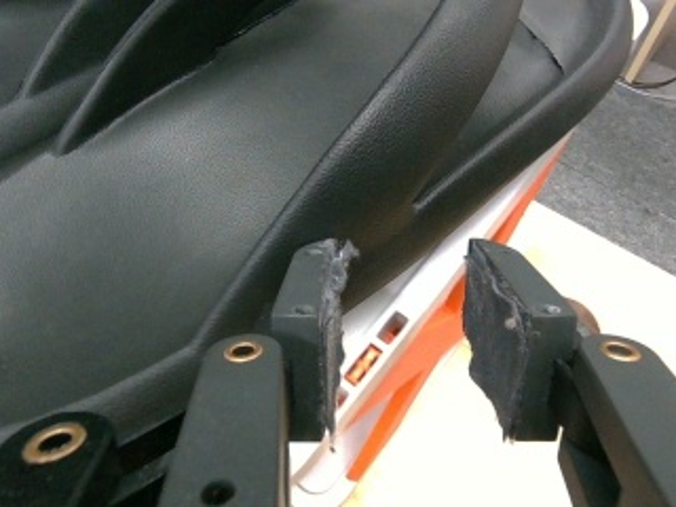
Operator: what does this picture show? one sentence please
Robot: a robot gripper with worn dark pads is next to a large black, leathery-textured object with raised curved ridges, with something white and orange beneath it.
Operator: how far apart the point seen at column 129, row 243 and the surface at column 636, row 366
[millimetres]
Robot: approx 135 millimeters
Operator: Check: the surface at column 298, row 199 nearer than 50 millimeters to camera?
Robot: no
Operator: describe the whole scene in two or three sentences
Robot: a big black molded object with a leathery texture and curved ridges fills much of the view, sitting over a white and orange piece. two black gripper fingers with rough, worn pads and brass-colored rings at their joints reach in from the bottom. a pale surface is on the right, with grey carpet-like flooring behind it.
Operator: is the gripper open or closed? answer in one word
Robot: open
